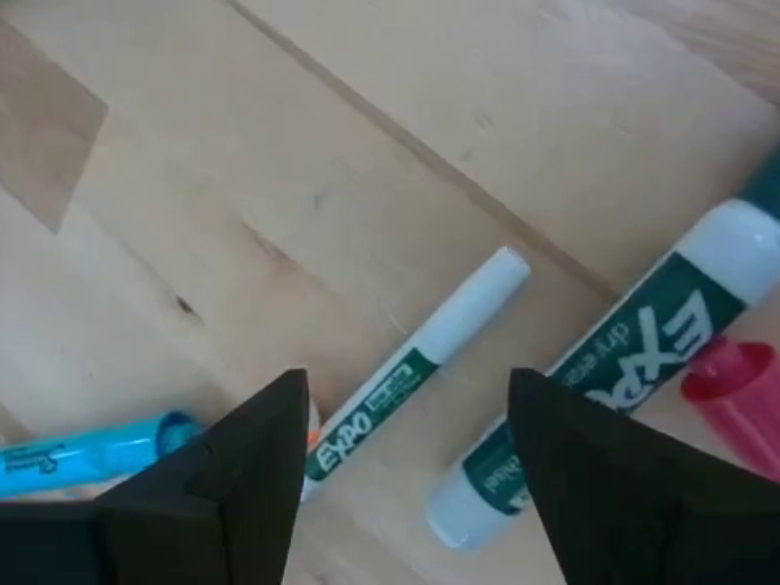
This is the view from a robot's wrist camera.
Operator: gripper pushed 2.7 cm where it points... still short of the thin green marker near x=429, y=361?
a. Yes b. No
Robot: b. No
